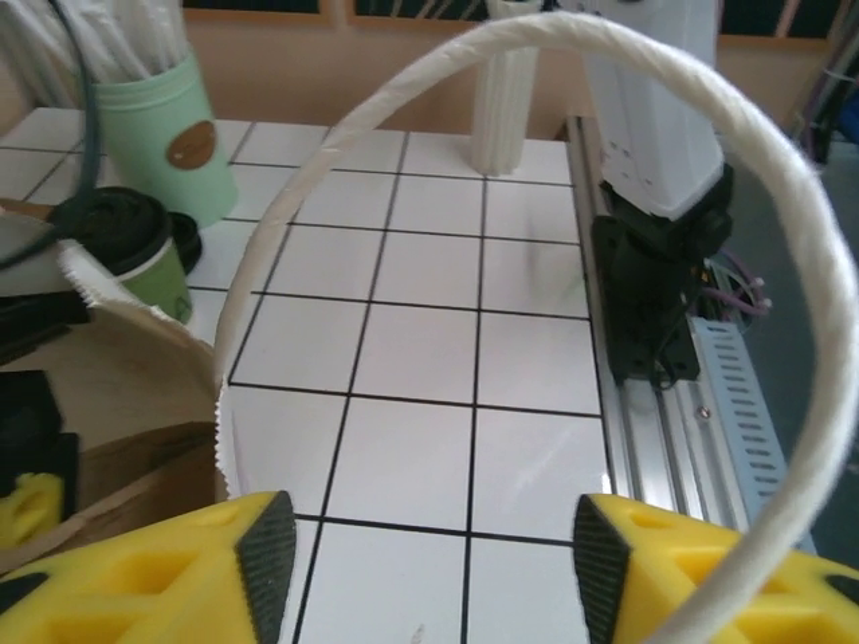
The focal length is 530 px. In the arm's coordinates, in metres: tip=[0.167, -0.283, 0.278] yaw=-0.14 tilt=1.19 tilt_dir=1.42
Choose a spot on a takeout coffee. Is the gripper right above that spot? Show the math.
Takeout coffee: at (136, 256)
Going straight down, the gripper lands: below the image
Offset right in the image ≈ -0.204 m
Offset up in the image ≈ 0.243 m
Image right, in the arm's axes = (cos(yaw), sin(yaw)) = (cos(-0.14), sin(-0.14)) = (0.990, -0.140)
Image up, in the arm's axes = (-sin(yaw), cos(yaw)) = (0.140, 0.990)
Move = offset right × image right + offset up × image up = -0.204 × (0.990, -0.140) + 0.243 × (0.140, 0.990) = (-0.168, 0.269) m
Target = tip + move = (0.167, -0.283) + (-0.168, 0.269) = (-0.001, -0.014) m
Distance to move = √((-0.168)² + 0.269²) = 0.317 m
Lined up (within 0.02 m)? 0.317 ≥ 0.02, so no
